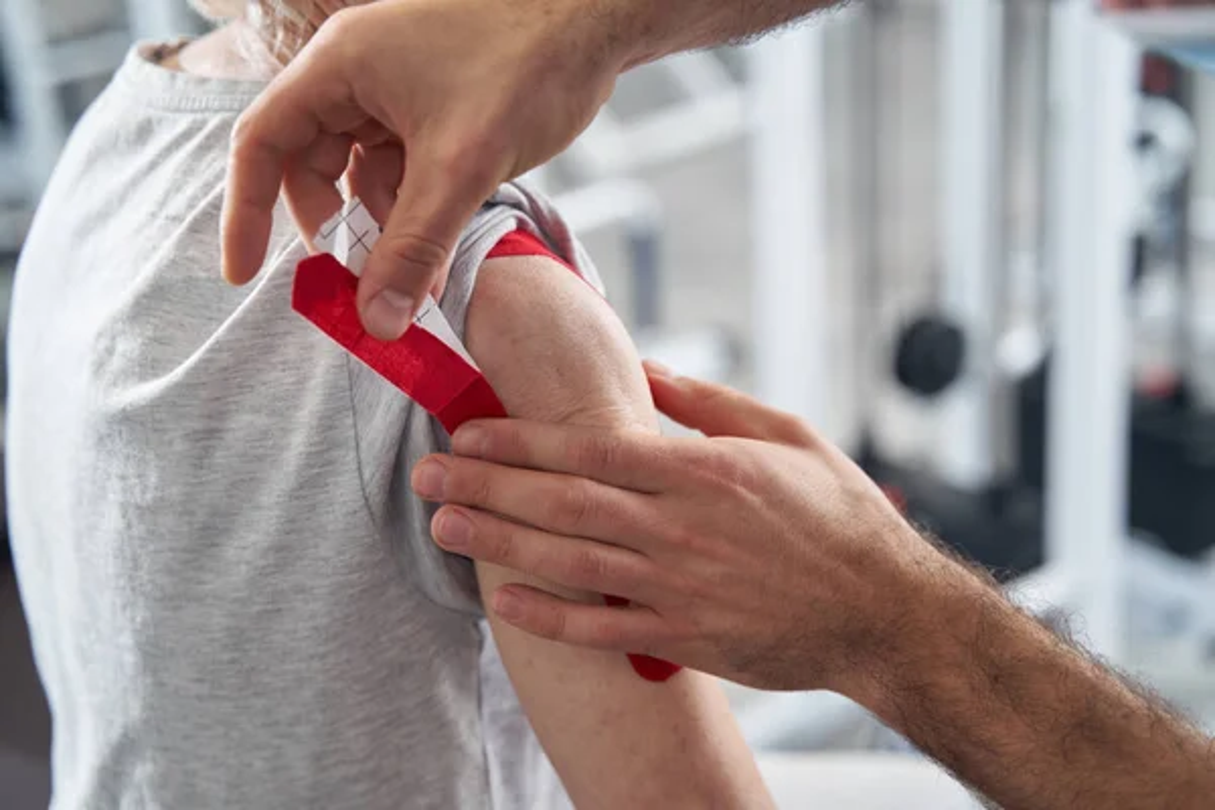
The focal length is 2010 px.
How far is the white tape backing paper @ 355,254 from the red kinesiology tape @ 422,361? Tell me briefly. ~1.8 in
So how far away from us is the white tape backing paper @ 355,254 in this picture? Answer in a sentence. I'd estimate 26.5 in.
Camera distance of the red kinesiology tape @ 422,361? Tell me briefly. About 27.2 in from the camera.
